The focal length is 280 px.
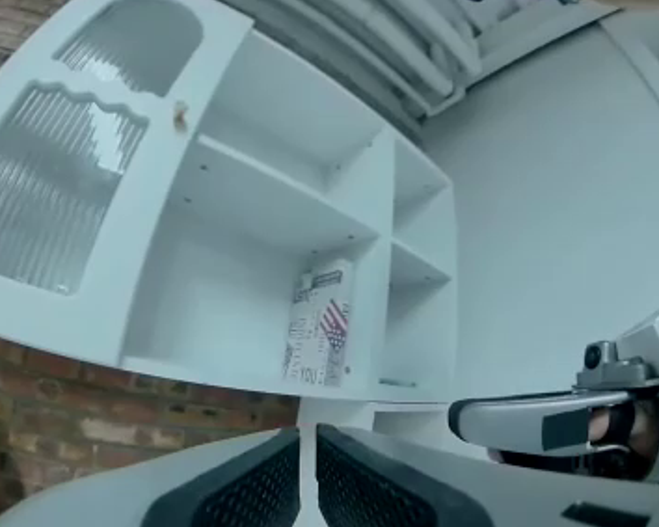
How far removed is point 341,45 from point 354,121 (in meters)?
0.752

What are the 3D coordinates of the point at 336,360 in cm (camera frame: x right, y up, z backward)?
(1.5, -18.3, -51.6)

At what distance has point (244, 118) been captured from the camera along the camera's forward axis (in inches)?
27.35

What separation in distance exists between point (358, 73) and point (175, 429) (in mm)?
1575

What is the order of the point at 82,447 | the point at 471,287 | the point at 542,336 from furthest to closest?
1. the point at 471,287
2. the point at 542,336
3. the point at 82,447

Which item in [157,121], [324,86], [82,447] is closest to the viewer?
[157,121]

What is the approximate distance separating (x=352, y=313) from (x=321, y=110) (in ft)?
1.623

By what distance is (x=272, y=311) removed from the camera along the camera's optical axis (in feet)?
2.123

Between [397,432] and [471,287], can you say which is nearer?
[397,432]

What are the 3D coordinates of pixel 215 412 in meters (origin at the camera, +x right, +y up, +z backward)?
(-0.260, -0.344, -0.563)

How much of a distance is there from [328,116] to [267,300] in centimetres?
48.3

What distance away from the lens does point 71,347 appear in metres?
0.207

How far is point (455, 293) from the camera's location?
71.7 cm

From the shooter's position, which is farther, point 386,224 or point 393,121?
point 393,121

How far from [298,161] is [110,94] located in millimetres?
557

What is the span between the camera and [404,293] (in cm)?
83.0

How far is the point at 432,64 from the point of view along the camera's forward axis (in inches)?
41.39

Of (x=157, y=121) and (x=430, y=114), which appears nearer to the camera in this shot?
(x=157, y=121)

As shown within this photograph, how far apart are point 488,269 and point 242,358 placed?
2.958ft

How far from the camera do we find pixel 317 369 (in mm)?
519

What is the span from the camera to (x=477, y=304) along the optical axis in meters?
0.978

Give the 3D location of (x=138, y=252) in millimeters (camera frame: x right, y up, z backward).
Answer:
(-211, 16, -272)

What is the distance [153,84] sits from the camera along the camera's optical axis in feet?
1.058
